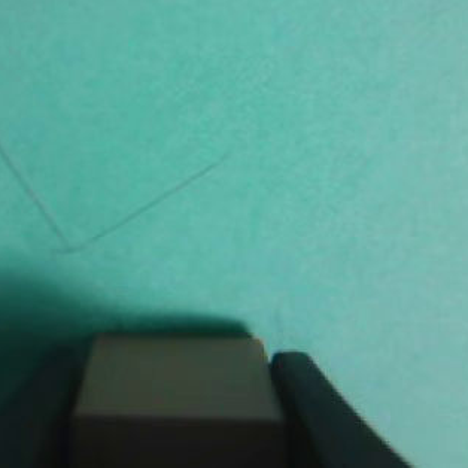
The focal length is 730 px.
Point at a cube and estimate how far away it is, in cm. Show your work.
Location: (172, 452)
Endpoints: (70, 452), (285, 452)
Apparent size = 285 - 70 = 215 px
Real size ≈ 2.8 cm
Distance = focal length × real size / apparent size = 730 × 2.8 / 215 = 9.5 cm
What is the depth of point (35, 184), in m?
0.119
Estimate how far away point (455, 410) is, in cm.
13.2
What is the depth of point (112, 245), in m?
0.122
